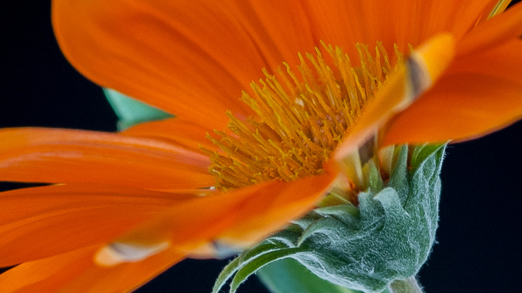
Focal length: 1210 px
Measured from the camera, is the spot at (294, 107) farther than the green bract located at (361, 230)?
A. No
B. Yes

B. Yes

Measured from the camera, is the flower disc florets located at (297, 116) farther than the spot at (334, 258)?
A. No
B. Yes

B. Yes

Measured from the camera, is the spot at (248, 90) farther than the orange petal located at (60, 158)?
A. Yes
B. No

A. Yes

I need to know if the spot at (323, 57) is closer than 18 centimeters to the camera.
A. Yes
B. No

A. Yes

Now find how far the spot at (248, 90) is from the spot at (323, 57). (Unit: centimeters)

0.8 centimeters

